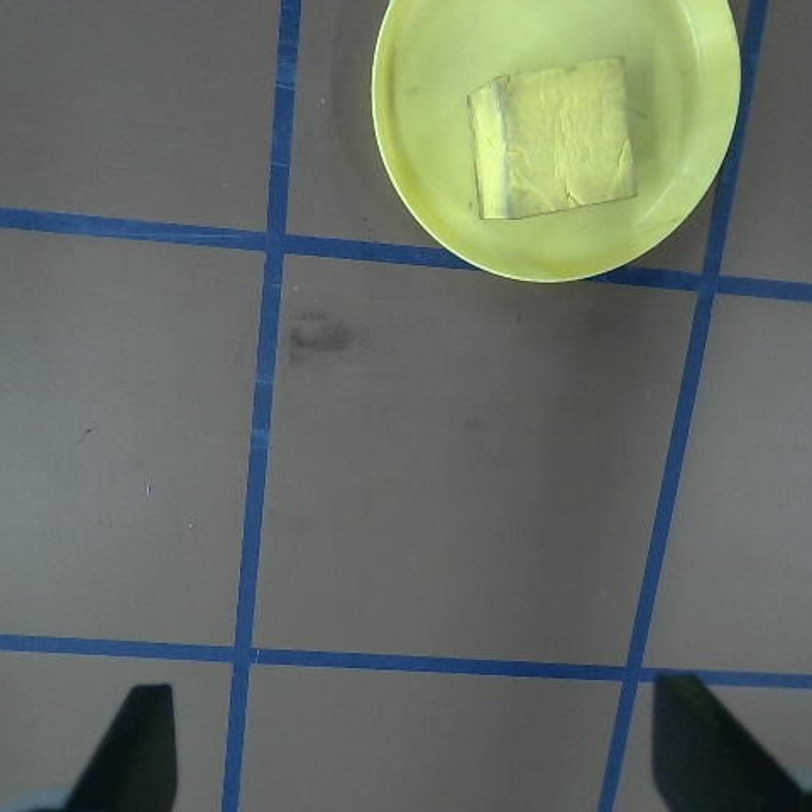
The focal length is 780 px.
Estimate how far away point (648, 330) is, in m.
0.431
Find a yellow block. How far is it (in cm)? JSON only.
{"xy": [552, 139], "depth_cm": 34.6}
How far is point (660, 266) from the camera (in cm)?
42.3
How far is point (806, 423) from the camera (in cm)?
44.9
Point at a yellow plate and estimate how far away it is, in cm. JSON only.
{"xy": [428, 100], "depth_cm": 39.4}
